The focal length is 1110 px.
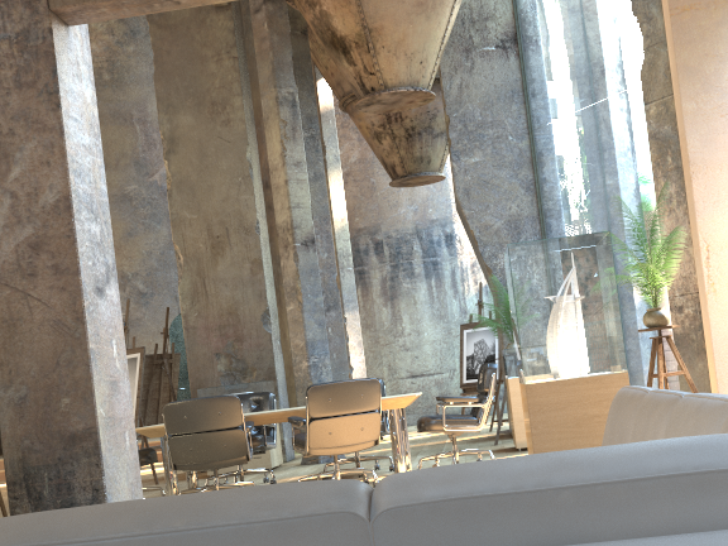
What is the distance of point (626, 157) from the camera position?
87.9 ft

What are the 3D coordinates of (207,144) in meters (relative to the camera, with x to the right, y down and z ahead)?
(-1.93, -1.57, 13.91)

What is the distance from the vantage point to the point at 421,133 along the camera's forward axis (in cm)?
1567

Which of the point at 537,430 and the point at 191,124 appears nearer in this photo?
the point at 537,430

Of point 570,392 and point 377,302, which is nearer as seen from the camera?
point 570,392

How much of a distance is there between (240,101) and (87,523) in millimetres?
12890

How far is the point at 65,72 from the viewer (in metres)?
7.01

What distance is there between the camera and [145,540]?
1.27m

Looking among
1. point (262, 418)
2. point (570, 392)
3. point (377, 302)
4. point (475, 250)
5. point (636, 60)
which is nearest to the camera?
point (570, 392)

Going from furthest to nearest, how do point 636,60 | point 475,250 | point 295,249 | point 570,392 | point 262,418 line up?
point 636,60, point 475,250, point 295,249, point 262,418, point 570,392

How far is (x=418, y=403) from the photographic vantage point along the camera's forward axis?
65.0ft

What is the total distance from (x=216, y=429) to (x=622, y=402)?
5.71 m

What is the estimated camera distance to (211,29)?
14039 millimetres

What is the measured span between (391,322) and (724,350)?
13696 millimetres

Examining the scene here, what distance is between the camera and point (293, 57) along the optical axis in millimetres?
14888

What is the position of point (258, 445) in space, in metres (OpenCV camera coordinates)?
(-0.98, 1.60, 10.20)

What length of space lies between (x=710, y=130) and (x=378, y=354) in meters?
13.8

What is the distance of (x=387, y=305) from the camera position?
20.0 m

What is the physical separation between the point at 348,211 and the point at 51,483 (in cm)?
1395

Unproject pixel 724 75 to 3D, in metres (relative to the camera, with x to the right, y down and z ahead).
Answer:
(2.08, -1.14, 6.52)

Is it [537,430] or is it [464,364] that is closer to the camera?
[537,430]

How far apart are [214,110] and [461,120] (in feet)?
10.2

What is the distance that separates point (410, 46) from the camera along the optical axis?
11.1m
